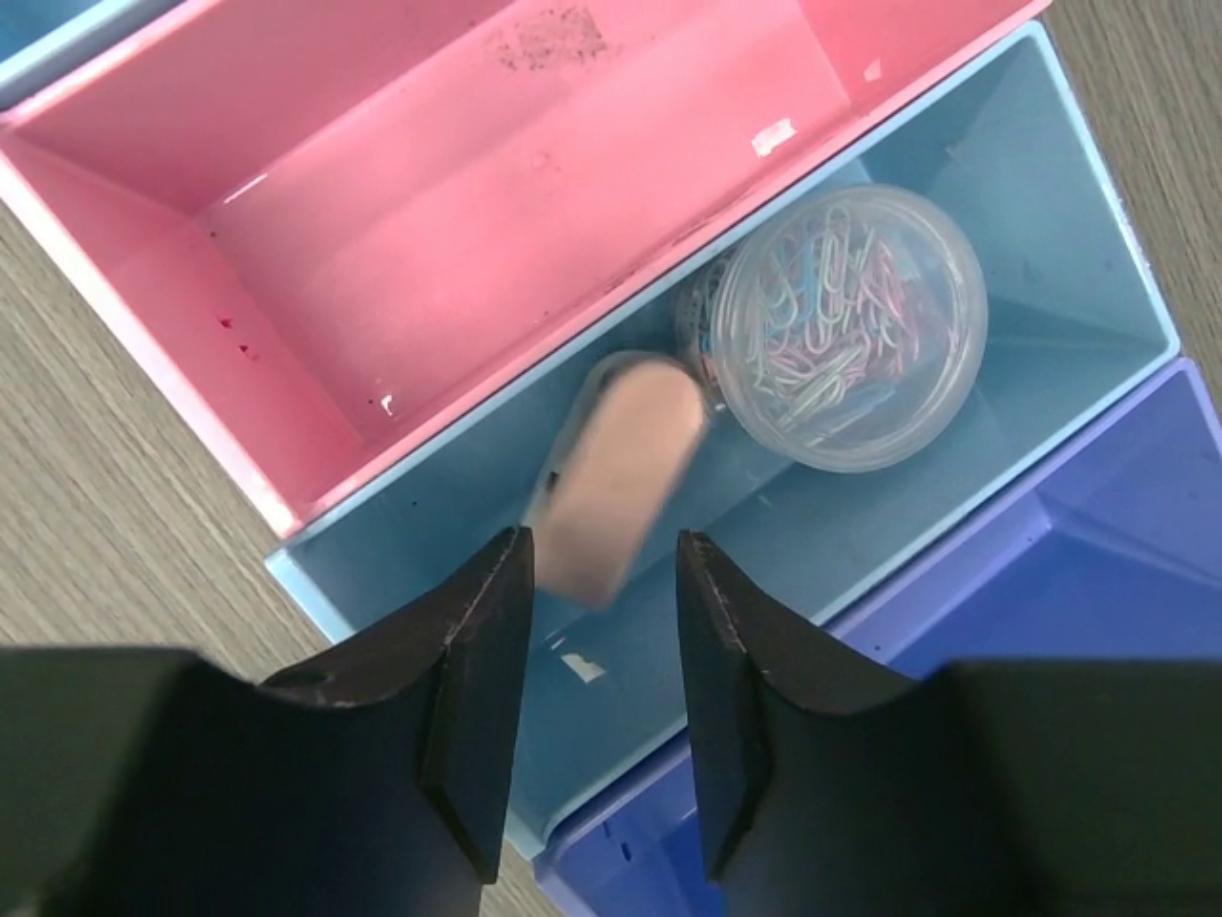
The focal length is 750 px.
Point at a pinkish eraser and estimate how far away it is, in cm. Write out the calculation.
Pixel: (621, 480)
Edges: (552, 594), (669, 358)
Size in pixels = √((669 − 552)² + (594 − 358)²) = 263 px
Physical size ≈ 5.9 cm
Distance from the camera = focal length × physical size ÷ size in pixels = 750 × 5.9 ÷ 263 = 16.8 cm
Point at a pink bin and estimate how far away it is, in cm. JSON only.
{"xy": [384, 230], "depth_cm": 18.3}
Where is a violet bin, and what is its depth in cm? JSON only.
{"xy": [1070, 612], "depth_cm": 20.7}
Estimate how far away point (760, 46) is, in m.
0.193
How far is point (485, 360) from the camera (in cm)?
19.1
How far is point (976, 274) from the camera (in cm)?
15.6
